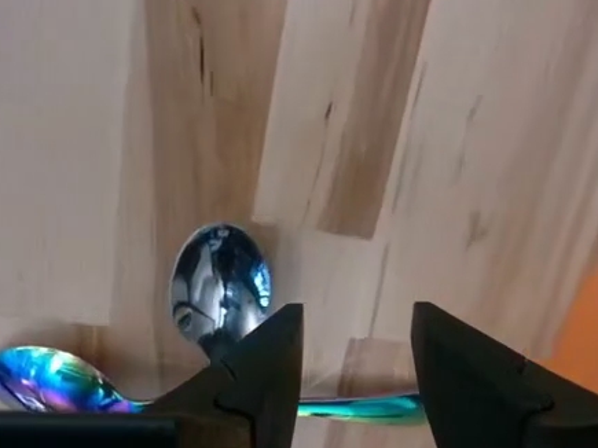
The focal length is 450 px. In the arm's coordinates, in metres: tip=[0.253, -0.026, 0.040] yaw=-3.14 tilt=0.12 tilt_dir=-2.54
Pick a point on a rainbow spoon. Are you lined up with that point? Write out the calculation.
Rainbow spoon: pixel (54, 378)
Going straight down, the gripper lands at: (340, 266)
Offset right in the picture ≈ -0.096 m
Offset up in the picture ≈ -0.033 m
Picture right, in the arm's axes = (cos(yaw), sin(yaw)) = (cos(-3.14), sin(-3.14)) = (-1.000, -0.002)
Picture up, in the arm's axes = (-sin(yaw), cos(yaw)) = (0.002, -1.000)
Move = offset right · picture right + offset up · picture up = -0.096 · (-1.000, -0.002) + (-0.033) · (0.002, -1.000) = (0.096, 0.033) m
New position = tip + move = (0.253, -0.026) + (0.096, 0.033) = (0.349, 0.007) m
Length of the move = √(0.096² + 0.033²) = 0.102 m
Lined up (within 0.02 m)? 0.102 ≥ 0.02, so no
